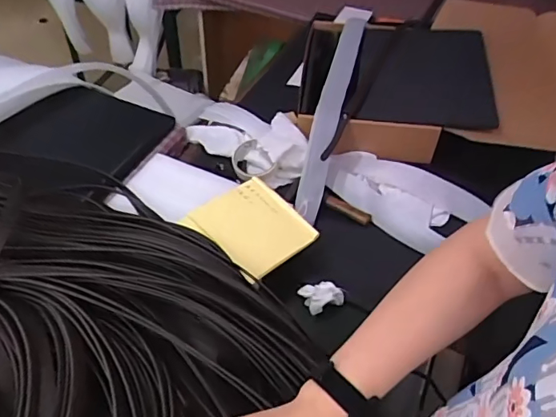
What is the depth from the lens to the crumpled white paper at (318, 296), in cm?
72.4
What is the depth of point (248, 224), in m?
0.730
